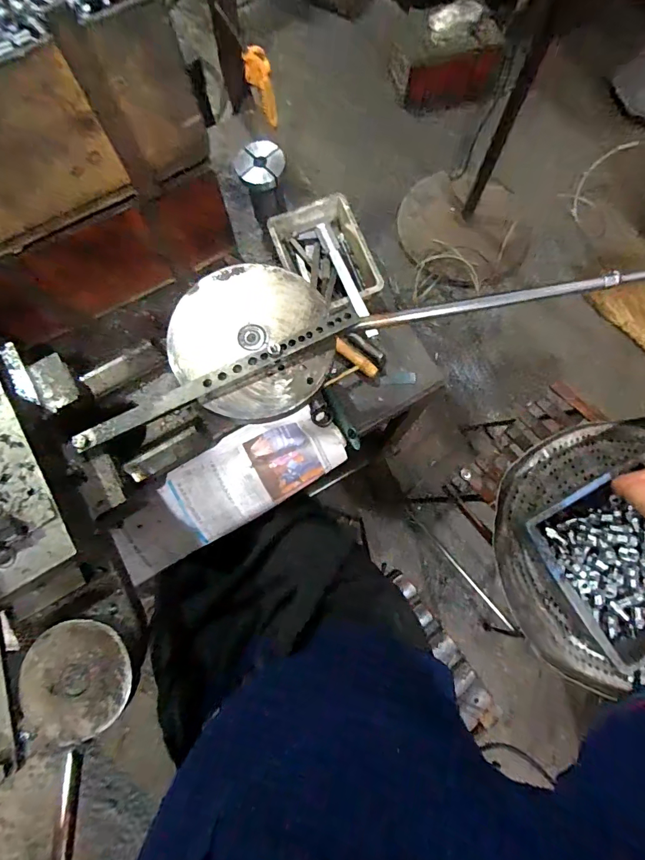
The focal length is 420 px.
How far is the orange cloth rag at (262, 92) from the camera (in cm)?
72.1
